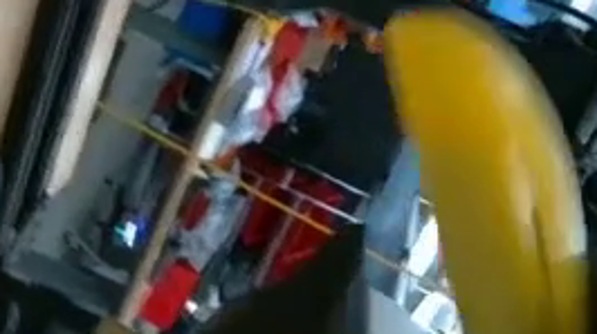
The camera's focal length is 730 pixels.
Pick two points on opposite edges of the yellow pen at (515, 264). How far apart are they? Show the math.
True size ~ 1.7 cm
Opposite edges: (449, 283), (585, 246)
Size in the image = sqrt((585 - 449)**2 + (283 - 246)**2) = 141 px
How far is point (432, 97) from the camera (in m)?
0.079
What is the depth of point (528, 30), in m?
0.504
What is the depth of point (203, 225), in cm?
267.8
